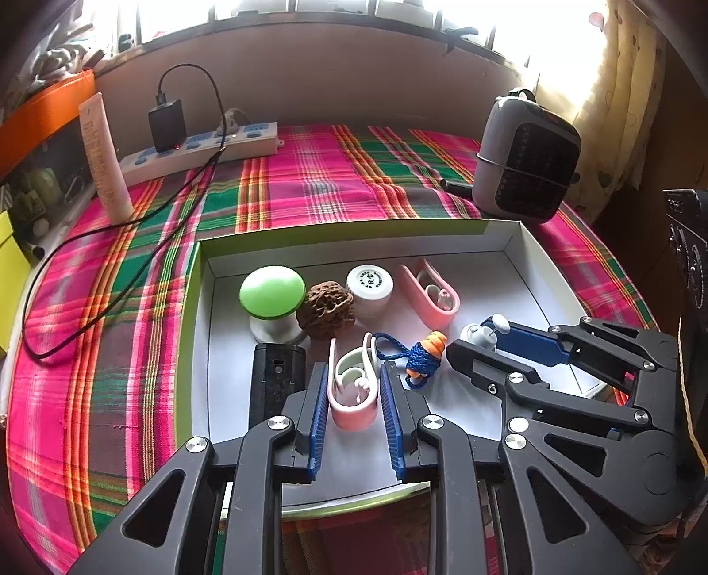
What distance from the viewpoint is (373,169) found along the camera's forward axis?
28.9 centimetres

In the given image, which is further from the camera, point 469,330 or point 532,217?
point 532,217

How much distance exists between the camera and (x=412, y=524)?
0.10 m

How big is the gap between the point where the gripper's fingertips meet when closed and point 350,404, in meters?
0.02

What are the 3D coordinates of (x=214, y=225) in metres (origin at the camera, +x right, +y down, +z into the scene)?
(-0.118, -0.064, 0.204)

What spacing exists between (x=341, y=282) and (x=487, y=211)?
0.18 meters

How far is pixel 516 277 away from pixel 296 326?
177 mm

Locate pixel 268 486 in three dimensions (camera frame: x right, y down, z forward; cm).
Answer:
(-2.1, 4.5, 5.3)

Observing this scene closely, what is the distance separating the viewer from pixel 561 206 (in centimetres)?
32.6

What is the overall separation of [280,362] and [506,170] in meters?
0.25

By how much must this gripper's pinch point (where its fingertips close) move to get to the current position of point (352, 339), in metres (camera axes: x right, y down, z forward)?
(-0.001, -0.013, 0.021)

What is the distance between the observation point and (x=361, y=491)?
104 mm

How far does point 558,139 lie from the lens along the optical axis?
0.560 ft

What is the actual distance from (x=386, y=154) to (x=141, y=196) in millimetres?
318

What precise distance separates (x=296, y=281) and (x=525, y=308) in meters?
0.17

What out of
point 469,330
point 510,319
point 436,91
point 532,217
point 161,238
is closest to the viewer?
point 469,330

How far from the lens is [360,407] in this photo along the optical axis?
0.11 metres

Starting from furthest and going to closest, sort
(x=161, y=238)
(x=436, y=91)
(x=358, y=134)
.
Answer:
1. (x=436, y=91)
2. (x=358, y=134)
3. (x=161, y=238)

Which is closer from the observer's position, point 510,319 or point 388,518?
point 388,518

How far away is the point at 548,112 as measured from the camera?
16.2cm

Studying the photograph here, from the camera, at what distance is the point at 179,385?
0.09 meters

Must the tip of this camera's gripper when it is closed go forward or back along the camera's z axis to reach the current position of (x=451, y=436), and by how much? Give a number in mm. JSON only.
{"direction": "back", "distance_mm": 60}

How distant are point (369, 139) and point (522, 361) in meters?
0.36

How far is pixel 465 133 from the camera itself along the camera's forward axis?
0.49 meters

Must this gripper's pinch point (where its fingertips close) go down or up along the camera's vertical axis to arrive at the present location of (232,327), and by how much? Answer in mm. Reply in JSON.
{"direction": "up", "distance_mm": 19}

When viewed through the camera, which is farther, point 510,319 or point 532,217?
point 532,217

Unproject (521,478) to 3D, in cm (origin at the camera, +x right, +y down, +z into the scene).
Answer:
(4.3, 4.6, 4.9)
